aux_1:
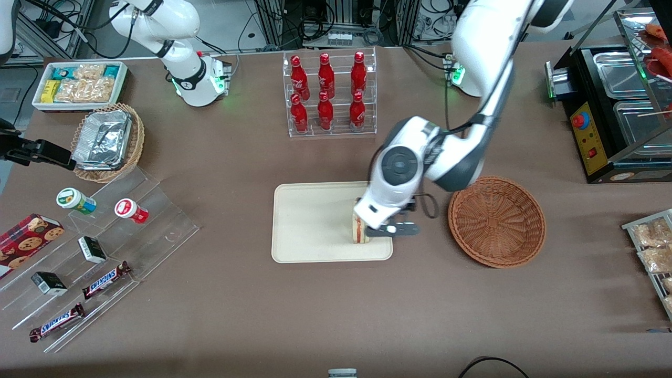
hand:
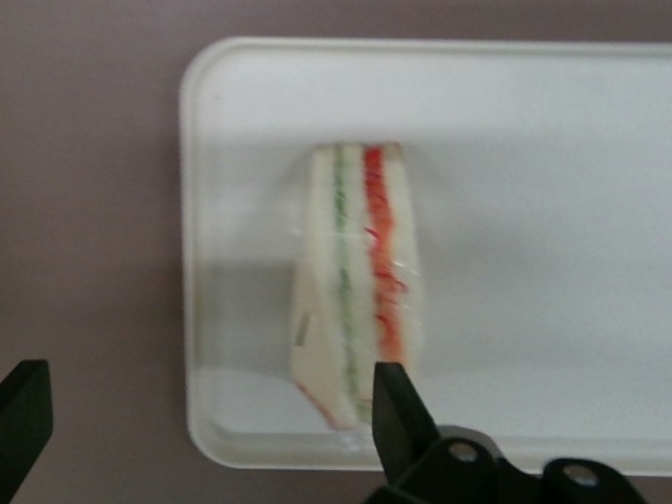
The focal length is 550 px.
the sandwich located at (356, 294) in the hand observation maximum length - 5.7 in
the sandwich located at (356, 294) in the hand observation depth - 10.1 in
